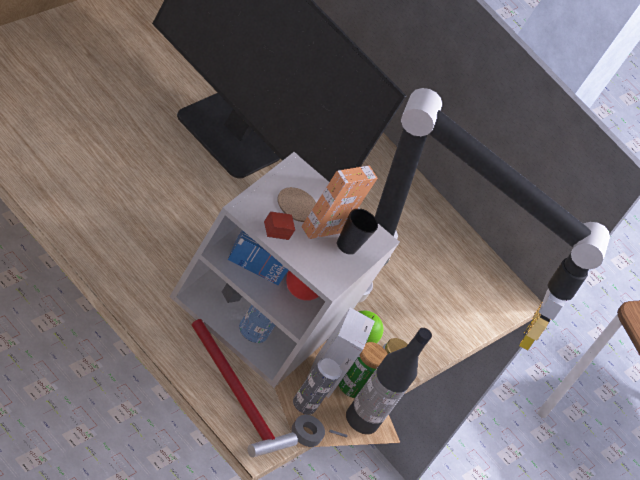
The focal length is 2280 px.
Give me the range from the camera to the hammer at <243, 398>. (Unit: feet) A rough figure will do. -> Estimated at 15ft.
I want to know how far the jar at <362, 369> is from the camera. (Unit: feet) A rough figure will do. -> That's 16ft.
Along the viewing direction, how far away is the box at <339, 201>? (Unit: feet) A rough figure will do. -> That's 15ft.
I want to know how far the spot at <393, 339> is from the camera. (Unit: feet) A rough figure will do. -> Around 16ft.
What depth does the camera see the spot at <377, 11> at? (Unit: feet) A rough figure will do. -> The camera is 17ft from the spot at <377, 11>.
